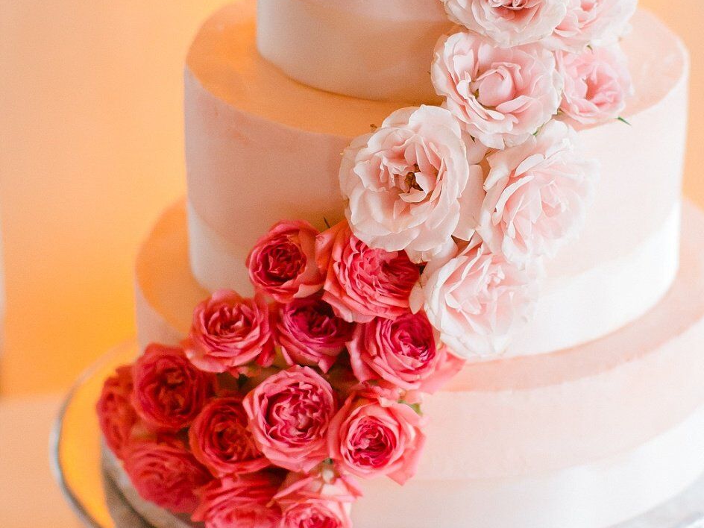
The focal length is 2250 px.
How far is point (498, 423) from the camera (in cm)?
107.8
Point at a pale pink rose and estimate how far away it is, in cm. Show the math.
Pixel: (411, 182)
Endpoints: (399, 249), (424, 106)
Size in pixels = sqrt((424 - 399)^2 + (249 - 106)^2) = 145 px
Physical size ≈ 6.6 cm
Distance from the camera = focal length * physical size / size in pixels = 2250 * 6.6 / 145 = 102.4 cm
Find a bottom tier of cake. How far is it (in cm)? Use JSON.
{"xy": [535, 415], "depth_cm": 108.2}
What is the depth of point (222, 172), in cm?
110.7
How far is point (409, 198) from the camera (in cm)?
101.3
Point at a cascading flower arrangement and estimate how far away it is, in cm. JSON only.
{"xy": [419, 190], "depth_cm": 101.7}
